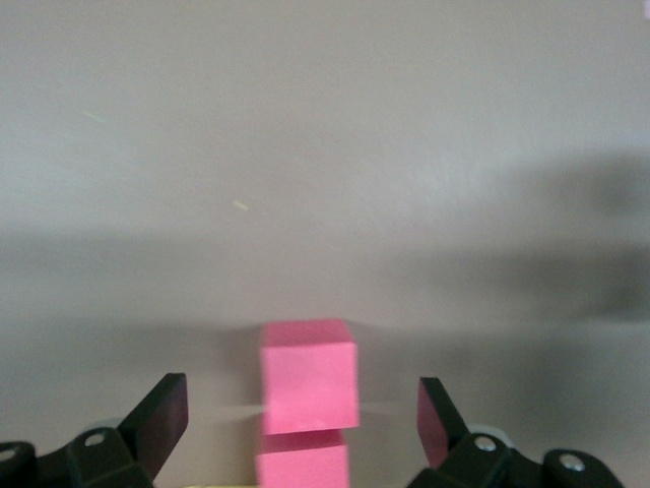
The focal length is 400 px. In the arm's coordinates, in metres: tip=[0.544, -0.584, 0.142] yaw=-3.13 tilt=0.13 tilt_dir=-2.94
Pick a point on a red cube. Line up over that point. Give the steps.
Red cube: pixel (308, 374)
Spot straight below the gripper: (294, 335)
Offset right in the image ~ 0.008 m
Offset up in the image ~ -0.022 m
Image right, in the arm's axes = (cos(yaw), sin(yaw)) = (cos(-3.13), sin(-3.13)) = (-1.000, -0.012)
Image up, in the arm's axes = (-sin(yaw), cos(yaw)) = (0.012, -1.000)
Move = offset right * image right + offset up * image up = 0.008 * (-1.000, -0.012) + (-0.022) * (0.012, -1.000) = (-0.008, 0.022) m
Target = tip + move = (0.544, -0.584) + (-0.008, 0.022) = (0.536, -0.562) m
Length of the move = sqrt((-0.008)**2 + 0.022**2) = 0.023 m
Lined up before moving (within 0.02 m)? 0.023 >= 0.02, so no
